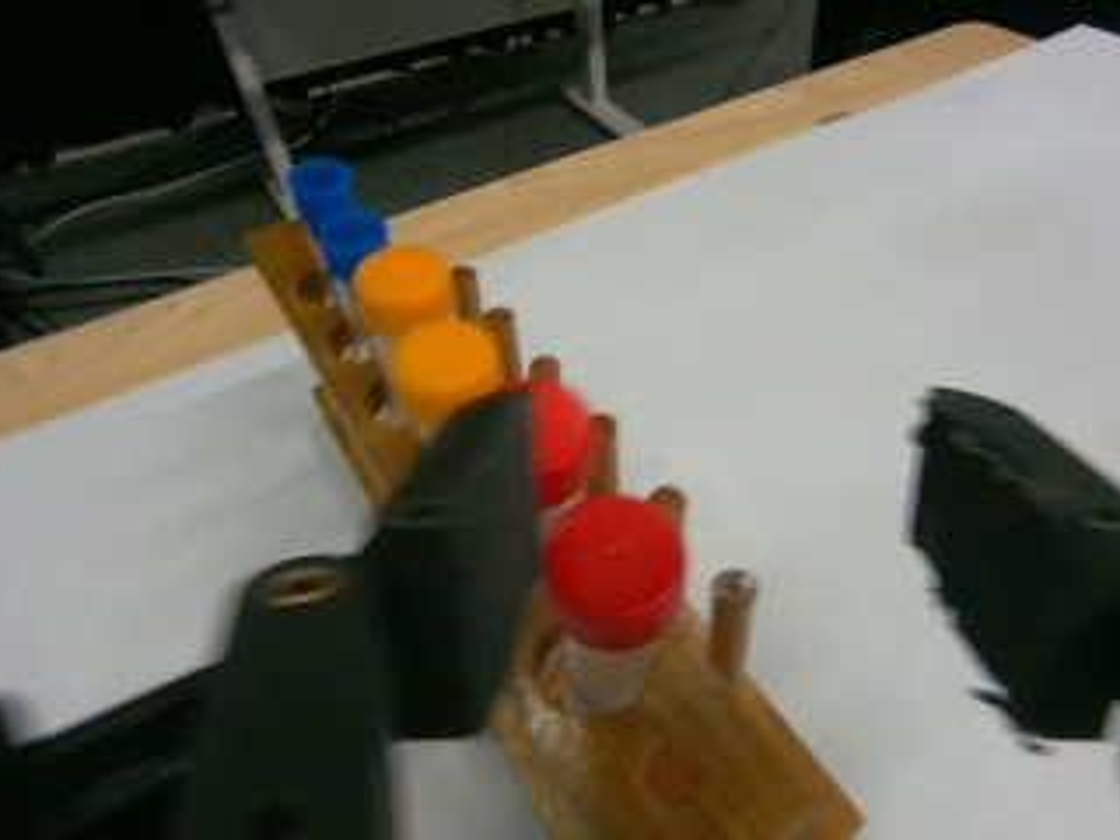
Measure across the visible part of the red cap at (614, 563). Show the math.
Real span ~ 3.0 cm
Opposite edges: (614, 495), (614, 649)
Span in pixels = 649 - 495 = 154 px
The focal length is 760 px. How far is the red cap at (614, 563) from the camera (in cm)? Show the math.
Distance = focal length * real span / span in pixels = 760 * 3.0 / 154 = 14.8 cm
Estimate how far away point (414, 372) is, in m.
0.146
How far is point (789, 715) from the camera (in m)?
0.226
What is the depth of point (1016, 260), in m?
0.386
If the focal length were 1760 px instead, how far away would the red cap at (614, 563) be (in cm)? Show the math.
Distance = focal length * real span / span in pixels = 1760 * 3.0 / 154 = 34.3 cm
